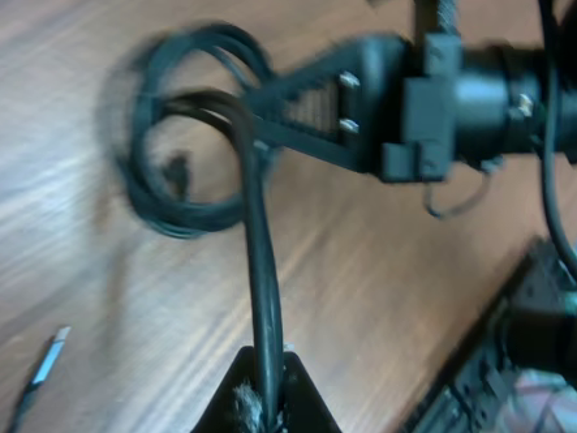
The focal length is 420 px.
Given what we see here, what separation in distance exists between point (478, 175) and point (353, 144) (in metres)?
0.358

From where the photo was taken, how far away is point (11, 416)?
264 millimetres

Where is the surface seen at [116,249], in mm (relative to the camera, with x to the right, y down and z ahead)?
(-127, 25, 308)

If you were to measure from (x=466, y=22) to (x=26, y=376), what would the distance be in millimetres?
595

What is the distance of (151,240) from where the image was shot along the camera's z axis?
1.053ft

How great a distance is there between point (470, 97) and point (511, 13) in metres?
0.499

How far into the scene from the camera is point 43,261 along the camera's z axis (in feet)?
0.933

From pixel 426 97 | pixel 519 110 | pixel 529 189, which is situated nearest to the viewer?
pixel 426 97

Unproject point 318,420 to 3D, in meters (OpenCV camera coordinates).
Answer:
(0.004, 0.030, 0.062)

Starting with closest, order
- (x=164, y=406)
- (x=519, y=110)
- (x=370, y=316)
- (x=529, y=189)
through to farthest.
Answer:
(x=519, y=110) → (x=164, y=406) → (x=370, y=316) → (x=529, y=189)

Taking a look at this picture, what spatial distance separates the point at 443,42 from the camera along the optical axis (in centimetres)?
17.5

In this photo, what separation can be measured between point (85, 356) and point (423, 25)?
0.955ft

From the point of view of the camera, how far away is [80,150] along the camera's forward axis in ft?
0.999

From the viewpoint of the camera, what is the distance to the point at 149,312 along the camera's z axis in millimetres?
313

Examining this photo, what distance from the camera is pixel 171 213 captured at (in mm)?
329

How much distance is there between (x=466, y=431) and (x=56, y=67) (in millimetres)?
490

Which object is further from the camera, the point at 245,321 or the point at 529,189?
the point at 529,189

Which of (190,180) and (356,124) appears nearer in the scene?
(356,124)

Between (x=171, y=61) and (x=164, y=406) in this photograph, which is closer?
(x=164, y=406)

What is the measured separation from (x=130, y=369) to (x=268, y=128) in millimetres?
205

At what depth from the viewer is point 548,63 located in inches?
7.93

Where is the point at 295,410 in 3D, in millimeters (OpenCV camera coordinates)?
(1, 30, 65)

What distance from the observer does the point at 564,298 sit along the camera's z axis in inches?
20.40
